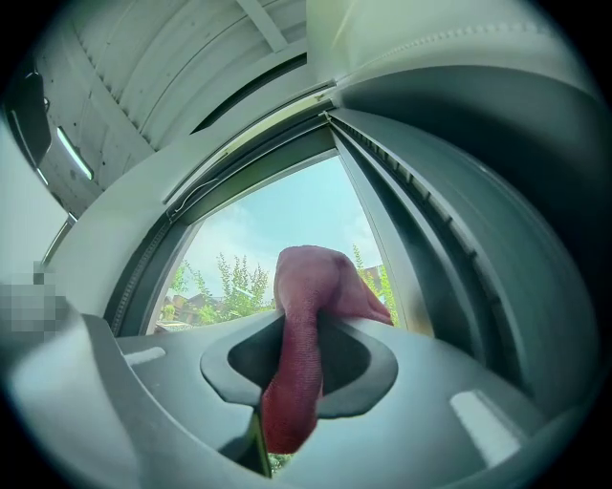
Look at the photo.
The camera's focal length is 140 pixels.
Q: how far the point at x=311, y=367 from the dark red cloth at x=304, y=324
Tell me briefly.
A: About 2.9 cm apart.
Q: From this vantage point, how far off is the dark red cloth at x=304, y=324? Tell me briefly.
A: Around 8.8 cm.
Q: Estimate the distance between the camera and the point at x=322, y=362. Tell me briefly.
A: Close to 8.2 cm.
Q: Report the depth value at the point at x=346, y=304. Tell me briefly.
A: Approximately 9.8 cm.
Q: For my depth test, please say which of the point at x=290, y=123 and the point at x=344, y=282 is the farther object. Answer in a sentence.
A: It's the point at x=290, y=123.
